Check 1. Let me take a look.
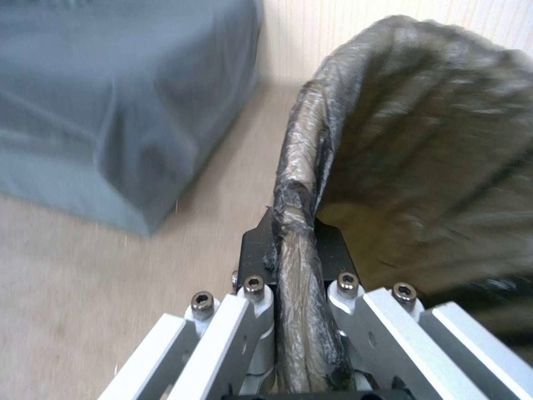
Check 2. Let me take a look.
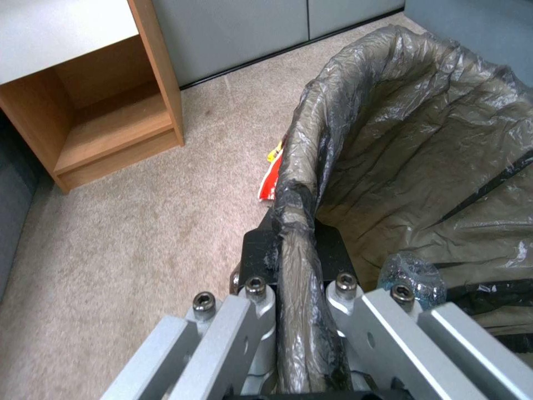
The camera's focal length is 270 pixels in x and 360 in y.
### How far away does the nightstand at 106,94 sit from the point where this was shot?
about 95.8 cm

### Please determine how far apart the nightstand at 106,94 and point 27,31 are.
about 38.9 cm

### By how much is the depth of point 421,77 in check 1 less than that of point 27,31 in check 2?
39.7 cm

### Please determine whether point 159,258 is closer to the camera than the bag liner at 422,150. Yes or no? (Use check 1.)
no

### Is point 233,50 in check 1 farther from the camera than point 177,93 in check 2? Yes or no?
no

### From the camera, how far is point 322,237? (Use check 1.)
about 13.0 cm

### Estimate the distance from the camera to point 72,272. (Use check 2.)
about 62.9 cm

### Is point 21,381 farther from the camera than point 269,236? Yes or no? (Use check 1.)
yes

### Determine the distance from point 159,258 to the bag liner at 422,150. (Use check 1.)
about 52.1 cm

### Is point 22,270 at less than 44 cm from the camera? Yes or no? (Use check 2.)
no

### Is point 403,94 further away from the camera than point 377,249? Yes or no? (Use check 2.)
no

